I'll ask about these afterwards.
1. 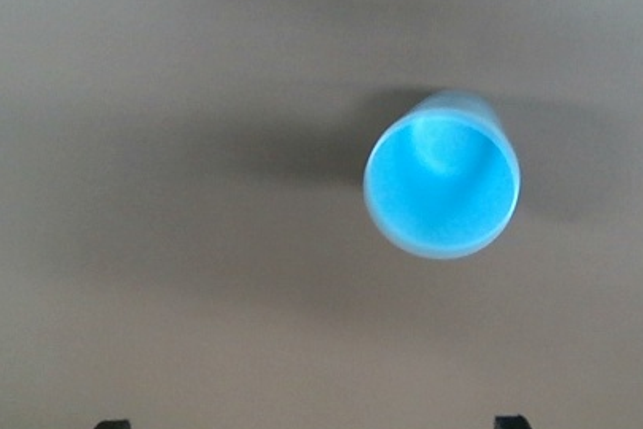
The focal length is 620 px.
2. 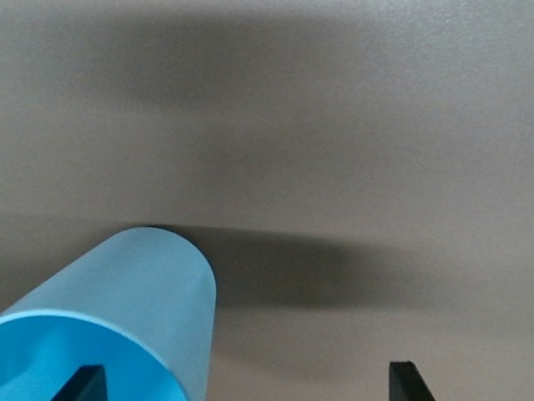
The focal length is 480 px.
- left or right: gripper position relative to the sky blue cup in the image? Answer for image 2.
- Right
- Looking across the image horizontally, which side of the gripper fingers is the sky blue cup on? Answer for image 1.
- Right
